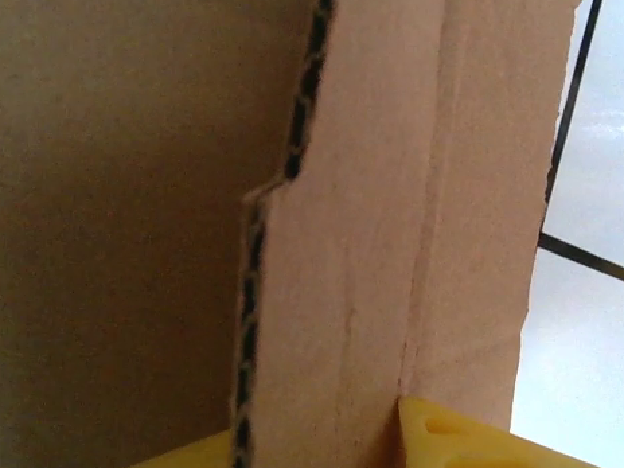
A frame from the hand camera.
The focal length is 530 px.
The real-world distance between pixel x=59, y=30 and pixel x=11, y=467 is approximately 6.3 centimetres.
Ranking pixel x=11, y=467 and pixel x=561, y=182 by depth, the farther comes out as pixel x=561, y=182.
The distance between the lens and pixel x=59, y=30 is 7.5 centimetres.
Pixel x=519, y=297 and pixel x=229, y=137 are 8.5 centimetres apart.
